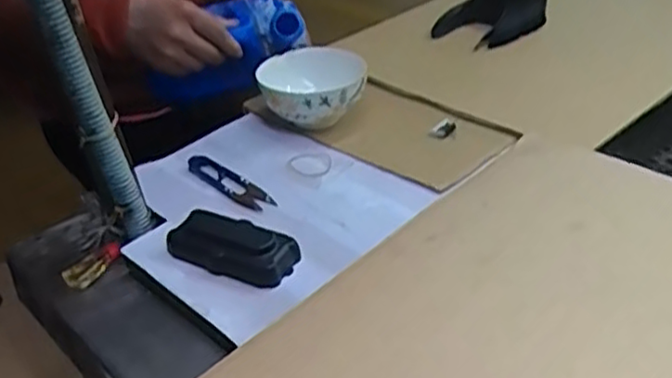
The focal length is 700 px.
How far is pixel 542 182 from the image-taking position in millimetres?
477

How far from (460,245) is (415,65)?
0.430 m

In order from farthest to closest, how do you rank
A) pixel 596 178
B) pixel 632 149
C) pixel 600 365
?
pixel 632 149 → pixel 596 178 → pixel 600 365

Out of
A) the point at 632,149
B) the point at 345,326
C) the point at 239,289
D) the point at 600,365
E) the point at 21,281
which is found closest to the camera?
the point at 600,365

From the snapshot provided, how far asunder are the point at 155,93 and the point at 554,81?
0.510 metres

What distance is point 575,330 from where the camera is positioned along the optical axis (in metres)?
0.368

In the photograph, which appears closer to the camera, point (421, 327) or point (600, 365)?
point (600, 365)

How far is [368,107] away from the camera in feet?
2.452

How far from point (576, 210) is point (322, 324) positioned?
185mm

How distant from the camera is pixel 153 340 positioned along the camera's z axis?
0.543 meters

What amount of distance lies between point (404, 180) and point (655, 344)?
329 mm

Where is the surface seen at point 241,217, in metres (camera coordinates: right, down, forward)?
(-0.082, 0.025, 0.611)

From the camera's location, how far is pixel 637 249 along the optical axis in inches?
16.30

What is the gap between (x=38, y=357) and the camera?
0.880 m

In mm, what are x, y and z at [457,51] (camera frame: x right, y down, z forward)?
(148, -169, 861)

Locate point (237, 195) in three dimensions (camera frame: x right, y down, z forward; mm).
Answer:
(-93, 6, 664)

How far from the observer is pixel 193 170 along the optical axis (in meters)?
0.716

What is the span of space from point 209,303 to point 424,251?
0.649 ft

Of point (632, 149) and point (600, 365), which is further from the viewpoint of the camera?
point (632, 149)

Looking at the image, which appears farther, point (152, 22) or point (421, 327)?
point (152, 22)

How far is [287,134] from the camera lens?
0.742m

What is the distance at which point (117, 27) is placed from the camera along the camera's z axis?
2.233ft

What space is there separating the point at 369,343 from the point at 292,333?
42mm
